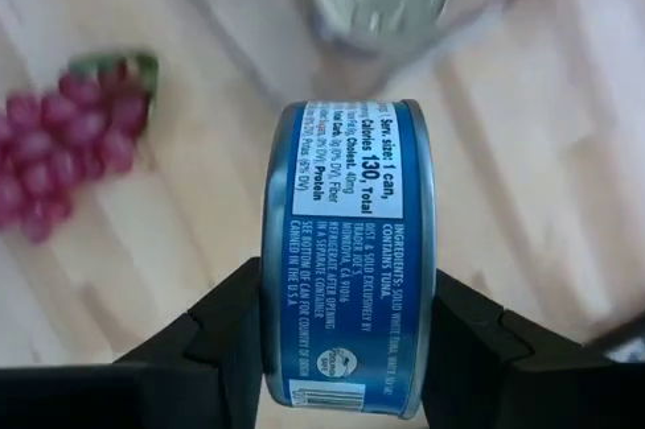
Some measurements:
Looking at the picture, what's the actual width of the tin can at pixel <348, 231>? (in cm)
Answer: About 3.3 cm
Give an estimate of the overall length of the tin can at pixel <348, 231>. (in cm)
Answer: About 6.8 cm
i need the depth for the tin can at pixel <348, 231>
(in cm)
Answer: About 8.1 cm
